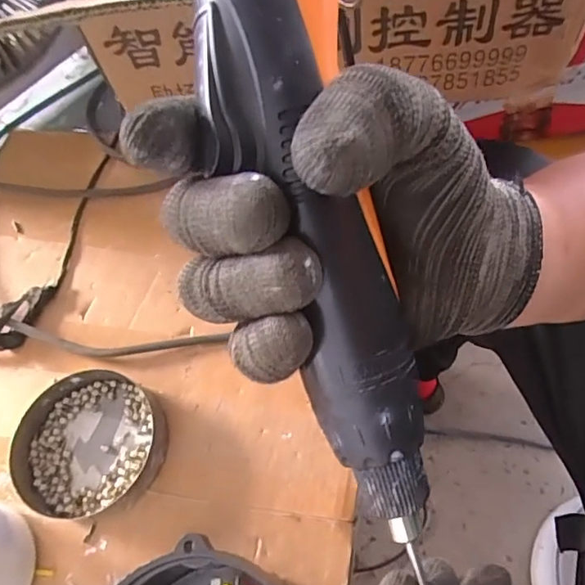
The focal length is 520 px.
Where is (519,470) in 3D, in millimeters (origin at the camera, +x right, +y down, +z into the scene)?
(390, 305, 865)

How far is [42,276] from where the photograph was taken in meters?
0.508

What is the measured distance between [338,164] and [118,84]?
0.452 m

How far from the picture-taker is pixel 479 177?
17.8cm

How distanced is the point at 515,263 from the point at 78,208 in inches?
17.03

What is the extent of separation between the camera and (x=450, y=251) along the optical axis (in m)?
0.187

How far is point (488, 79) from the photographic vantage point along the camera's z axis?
19.50 inches

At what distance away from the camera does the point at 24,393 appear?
455mm

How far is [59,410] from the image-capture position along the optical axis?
0.437 m

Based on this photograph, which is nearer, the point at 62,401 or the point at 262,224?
the point at 262,224

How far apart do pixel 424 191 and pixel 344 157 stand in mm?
48

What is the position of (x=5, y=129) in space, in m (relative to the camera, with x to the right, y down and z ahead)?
(-0.309, -0.178, 0.601)

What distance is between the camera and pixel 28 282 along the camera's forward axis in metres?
0.506

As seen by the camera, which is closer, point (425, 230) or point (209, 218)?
point (209, 218)

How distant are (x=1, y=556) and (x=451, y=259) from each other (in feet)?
1.157

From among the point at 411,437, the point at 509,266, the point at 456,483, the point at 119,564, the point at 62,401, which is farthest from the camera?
the point at 456,483

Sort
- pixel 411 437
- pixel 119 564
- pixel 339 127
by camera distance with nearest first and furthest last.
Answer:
pixel 339 127 → pixel 411 437 → pixel 119 564

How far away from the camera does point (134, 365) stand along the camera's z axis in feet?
1.464

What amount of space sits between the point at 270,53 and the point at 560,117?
2.650 feet

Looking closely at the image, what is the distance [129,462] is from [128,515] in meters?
0.037

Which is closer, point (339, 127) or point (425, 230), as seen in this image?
point (339, 127)

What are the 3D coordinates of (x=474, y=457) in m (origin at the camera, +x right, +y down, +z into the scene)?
(0.322, 0.290, 0.894)

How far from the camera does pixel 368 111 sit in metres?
0.140
